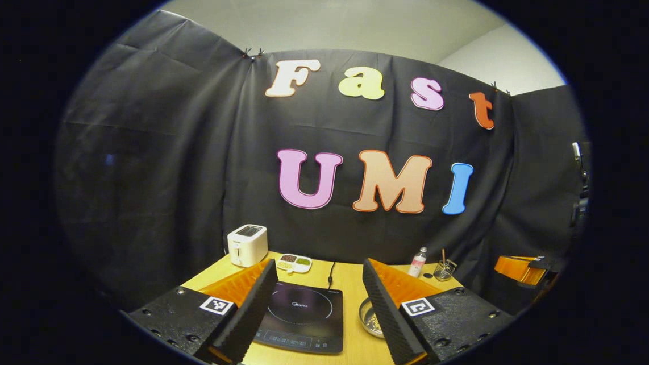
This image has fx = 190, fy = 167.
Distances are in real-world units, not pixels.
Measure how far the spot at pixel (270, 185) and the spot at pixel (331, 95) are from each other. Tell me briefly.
Just about 24.6in.
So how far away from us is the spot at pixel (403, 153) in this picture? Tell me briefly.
31.0in from the camera.
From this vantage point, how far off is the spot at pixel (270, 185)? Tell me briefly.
34.5in, roughly.
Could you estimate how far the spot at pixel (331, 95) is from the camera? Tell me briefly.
That's 34.0in.
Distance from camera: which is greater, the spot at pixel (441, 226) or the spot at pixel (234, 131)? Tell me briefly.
The spot at pixel (234, 131) is further.
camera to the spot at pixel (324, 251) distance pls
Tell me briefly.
It's 33.4in away.
